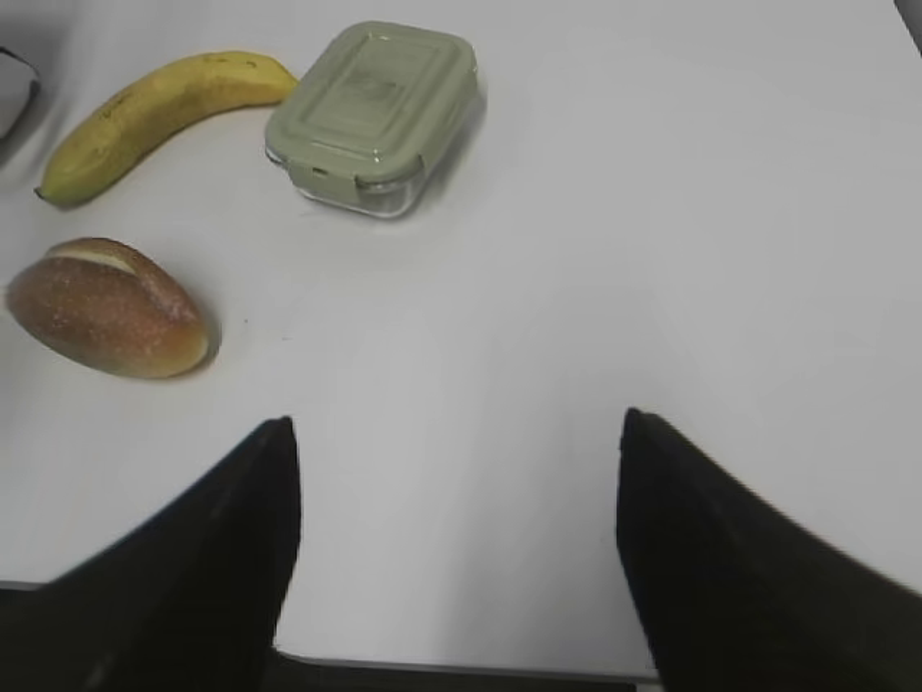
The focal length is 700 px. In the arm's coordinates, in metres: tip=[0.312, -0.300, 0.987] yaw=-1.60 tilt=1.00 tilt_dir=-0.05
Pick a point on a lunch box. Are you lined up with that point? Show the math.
Lunch box: at (375, 107)
Going straight down, the gripper lands at: (435, 662)
Gap right in the picture ≈ -0.039 m
Gap up in the picture ≈ 0.304 m
Picture right, in the arm's axes = (cos(yaw), sin(yaw)) = (cos(-1.60), sin(-1.60)) = (-0.029, -1.000)
Picture up, in the arm's axes = (-sin(yaw), cos(yaw)) = (1.000, -0.029)
Move = gap right × picture right + gap up × picture up = -0.039 × (-0.029, -1.000) + 0.304 × (1.000, -0.029) = (0.305, 0.030) m
New position = tip + move = (0.312, -0.300) + (0.305, 0.030) = (0.617, -0.270) m
Length of the move = √(0.305² + 0.030²) = 0.306 m
Lined up (within 0.02 m)? 0.306 ≥ 0.02, so no
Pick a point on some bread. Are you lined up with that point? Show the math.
Bread: at (105, 309)
Going straight down, the gripper lands at: (435, 662)
Gap right in the picture ≈ -0.170 m
Gap up in the picture ≈ 0.163 m
Picture right, in the arm's axes = (cos(yaw), sin(yaw)) = (cos(-1.60), sin(-1.60)) = (-0.029, -1.000)
Picture up, in the arm's axes = (-sin(yaw), cos(yaw)) = (1.000, -0.029)
Move = gap right × picture right + gap up × picture up = -0.170 × (-0.029, -1.000) + 0.163 × (1.000, -0.029) = (0.168, 0.165) m
New position = tip + move = (0.312, -0.300) + (0.168, 0.165) = (0.480, -0.135) m
Length of the move = √(0.168² + 0.165²) = 0.235 m
Lined up (within 0.02 m)? 0.235 ≥ 0.02, so no
